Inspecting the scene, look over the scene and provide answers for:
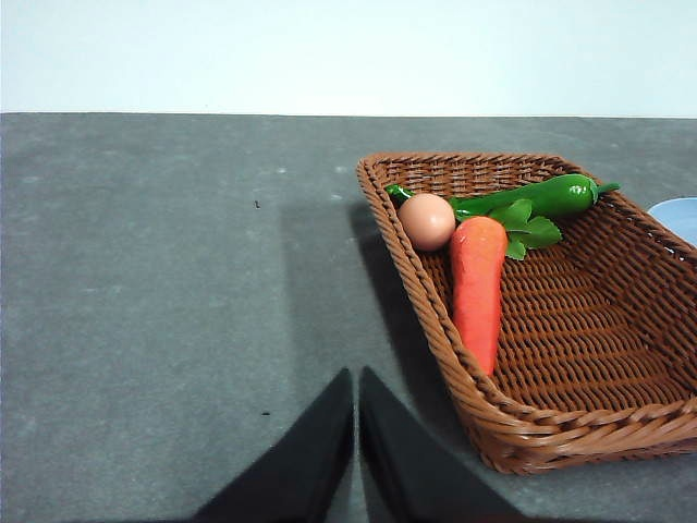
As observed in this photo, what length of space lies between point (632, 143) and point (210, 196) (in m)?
0.59

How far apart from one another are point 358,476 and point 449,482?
178 millimetres

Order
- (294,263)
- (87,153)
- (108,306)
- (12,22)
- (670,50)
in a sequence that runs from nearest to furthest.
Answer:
(108,306) → (294,263) → (87,153) → (12,22) → (670,50)

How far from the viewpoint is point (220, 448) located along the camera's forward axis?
0.24 metres

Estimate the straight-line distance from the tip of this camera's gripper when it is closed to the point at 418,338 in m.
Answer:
0.20

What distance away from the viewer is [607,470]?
249mm

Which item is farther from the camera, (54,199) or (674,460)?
(54,199)

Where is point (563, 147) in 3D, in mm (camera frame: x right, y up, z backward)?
(278, 154, -669)

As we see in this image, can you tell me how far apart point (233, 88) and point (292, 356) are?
49.1cm

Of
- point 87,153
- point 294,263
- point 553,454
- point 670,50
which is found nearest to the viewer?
point 553,454

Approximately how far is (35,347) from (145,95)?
462 millimetres

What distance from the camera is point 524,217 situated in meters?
0.37

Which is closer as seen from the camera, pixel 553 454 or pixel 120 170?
pixel 553 454

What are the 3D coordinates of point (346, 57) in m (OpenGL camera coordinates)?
(-0.013, 0.280, -0.678)

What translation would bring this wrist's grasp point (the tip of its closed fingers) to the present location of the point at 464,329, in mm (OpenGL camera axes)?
(60, -9, -156)

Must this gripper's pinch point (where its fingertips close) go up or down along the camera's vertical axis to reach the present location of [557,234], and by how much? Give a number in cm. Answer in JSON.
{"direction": "up", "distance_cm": 5.1}

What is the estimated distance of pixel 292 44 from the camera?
0.66m

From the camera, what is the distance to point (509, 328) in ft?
1.05

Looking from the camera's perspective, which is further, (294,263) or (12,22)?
(12,22)

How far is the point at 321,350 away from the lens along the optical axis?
0.31 metres

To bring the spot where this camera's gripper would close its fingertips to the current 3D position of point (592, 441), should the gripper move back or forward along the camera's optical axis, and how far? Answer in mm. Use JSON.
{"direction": "forward", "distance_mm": 65}

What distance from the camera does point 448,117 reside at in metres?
0.76

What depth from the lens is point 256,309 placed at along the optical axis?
33.7 centimetres

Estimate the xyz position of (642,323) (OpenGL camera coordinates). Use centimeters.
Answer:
(18.7, -4.0, -32.5)

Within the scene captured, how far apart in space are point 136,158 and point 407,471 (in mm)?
548

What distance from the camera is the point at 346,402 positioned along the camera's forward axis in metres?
0.10

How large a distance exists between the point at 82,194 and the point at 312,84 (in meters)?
0.35
